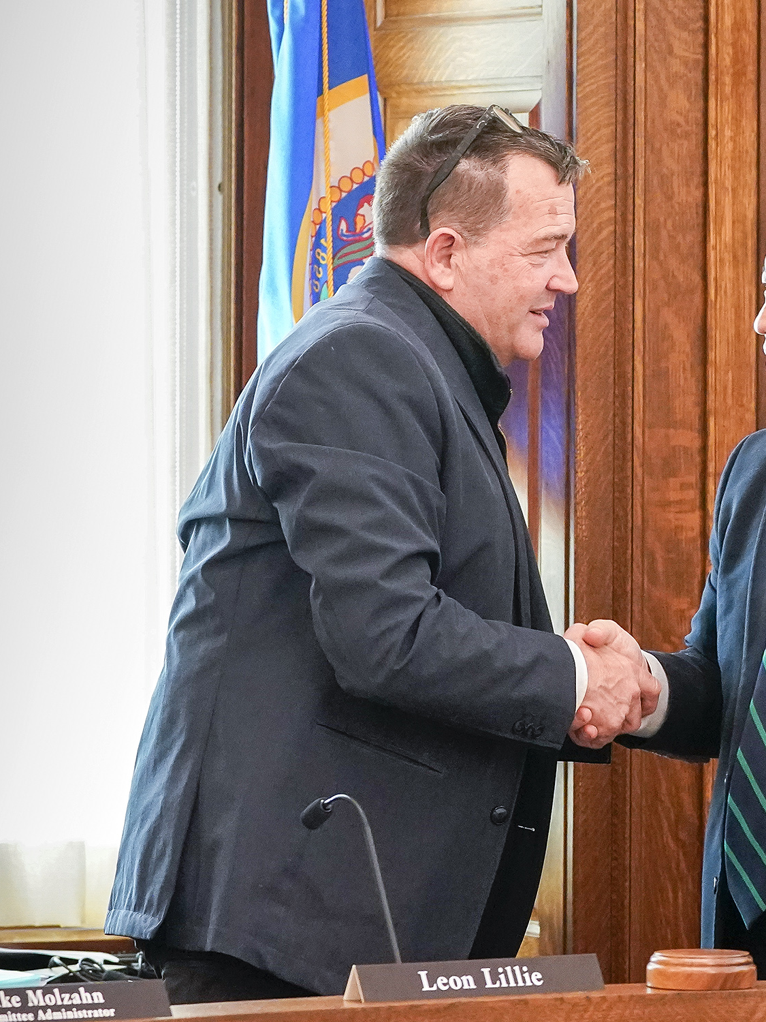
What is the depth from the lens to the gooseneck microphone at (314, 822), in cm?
435.5
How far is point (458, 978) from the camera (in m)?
4.148
